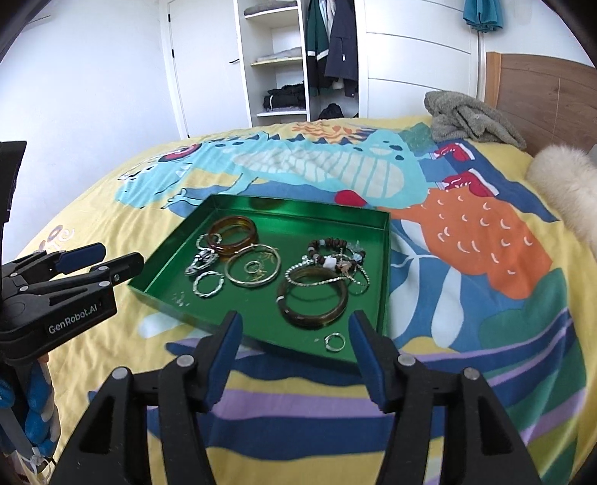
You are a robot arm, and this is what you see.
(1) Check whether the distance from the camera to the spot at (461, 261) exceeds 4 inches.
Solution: yep
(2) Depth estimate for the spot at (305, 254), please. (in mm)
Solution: The spot at (305, 254) has a depth from the camera of 302 millimetres.
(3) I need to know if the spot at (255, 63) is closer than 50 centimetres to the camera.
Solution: nope
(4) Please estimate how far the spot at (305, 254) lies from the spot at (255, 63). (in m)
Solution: A string stretched from the spot at (305, 254) to the spot at (255, 63) would measure 1.497 metres.
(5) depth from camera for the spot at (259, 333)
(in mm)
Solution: From the viewpoint of this photo, the spot at (259, 333) is 224 millimetres away.
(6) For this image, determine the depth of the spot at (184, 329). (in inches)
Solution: The estimated depth of the spot at (184, 329) from the camera is 8.8 inches.
